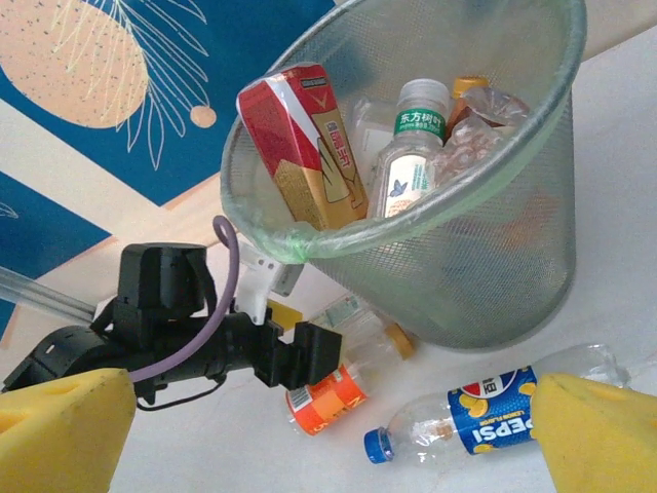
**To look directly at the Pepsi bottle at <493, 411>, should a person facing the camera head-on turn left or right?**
left

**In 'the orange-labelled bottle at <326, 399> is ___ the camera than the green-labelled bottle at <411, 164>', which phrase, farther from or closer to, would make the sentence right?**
farther from

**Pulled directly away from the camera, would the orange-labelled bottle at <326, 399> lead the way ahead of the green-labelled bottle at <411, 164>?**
yes

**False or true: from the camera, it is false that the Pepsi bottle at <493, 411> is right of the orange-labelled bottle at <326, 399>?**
false

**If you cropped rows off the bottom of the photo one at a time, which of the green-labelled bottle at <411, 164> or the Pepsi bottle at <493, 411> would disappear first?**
the Pepsi bottle

